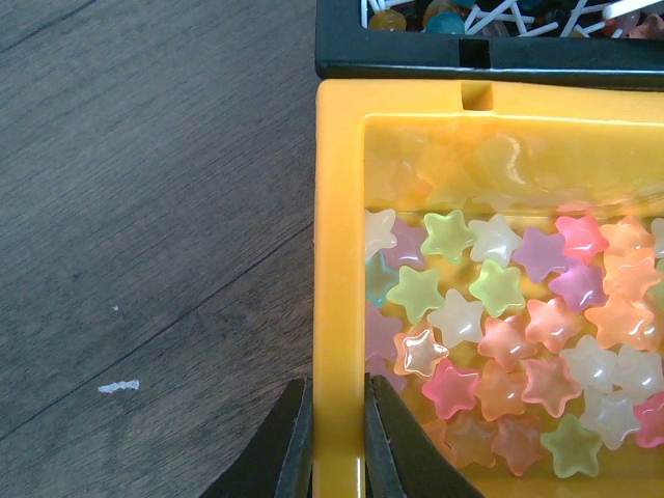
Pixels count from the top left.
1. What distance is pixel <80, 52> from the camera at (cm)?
about 17.0 centimetres
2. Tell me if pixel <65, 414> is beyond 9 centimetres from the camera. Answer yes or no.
yes
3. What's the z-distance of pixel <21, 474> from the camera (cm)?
about 14.4 centimetres
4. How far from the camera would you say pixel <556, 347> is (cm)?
about 15.2 centimetres
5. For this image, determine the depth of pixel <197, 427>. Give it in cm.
about 14.9 centimetres
